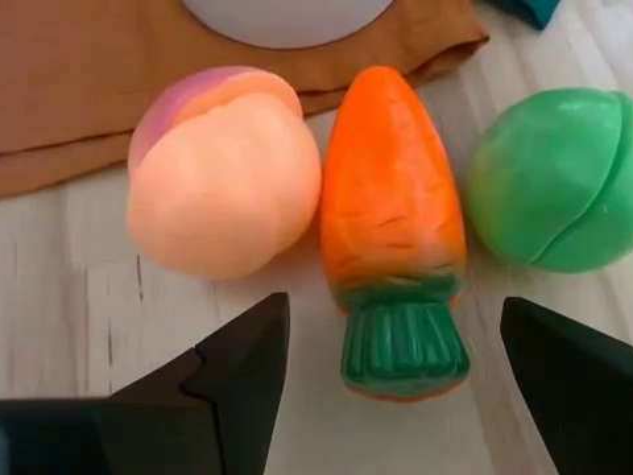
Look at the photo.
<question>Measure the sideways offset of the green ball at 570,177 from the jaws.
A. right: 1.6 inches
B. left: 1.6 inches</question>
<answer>A.</answer>
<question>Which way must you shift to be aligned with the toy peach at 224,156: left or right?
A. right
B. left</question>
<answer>B.</answer>
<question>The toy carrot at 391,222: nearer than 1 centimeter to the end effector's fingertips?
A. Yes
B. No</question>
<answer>B.</answer>
